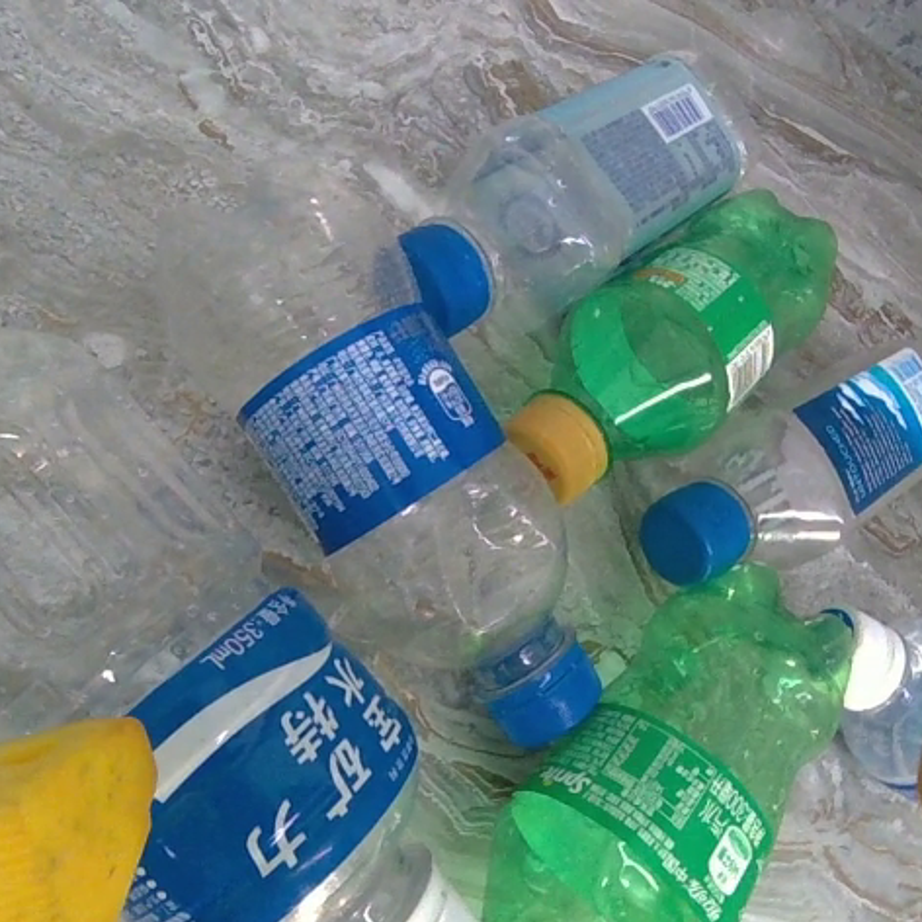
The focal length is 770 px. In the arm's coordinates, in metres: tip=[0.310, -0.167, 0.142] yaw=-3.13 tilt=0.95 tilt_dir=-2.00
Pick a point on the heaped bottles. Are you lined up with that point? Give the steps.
Heaped bottles: at (417, 450)
Spot straight below the gripper: (361, 766)
Error right in the picture: about 0.009 m
Error up in the picture: about 0.068 m
Picture right, in the arm's axes = (cos(yaw), sin(yaw)) = (cos(-3.13), sin(-3.13)) = (-1.000, -0.012)
Picture up, in the arm's axes = (-sin(yaw), cos(yaw)) = (0.012, -1.000)
Move = error right * picture right + error up * picture up = 0.009 * (-1.000, -0.012) + 0.068 * (0.012, -1.000) = (-0.008, -0.068) m
Target = tip + move = (0.310, -0.167) + (-0.008, -0.068) = (0.302, -0.235) m
Length of the move = sqrt((-0.008)^2 + (-0.068)^2) = 0.068 m
Lined up (within 0.02 m)? 0.068 >= 0.02, so no
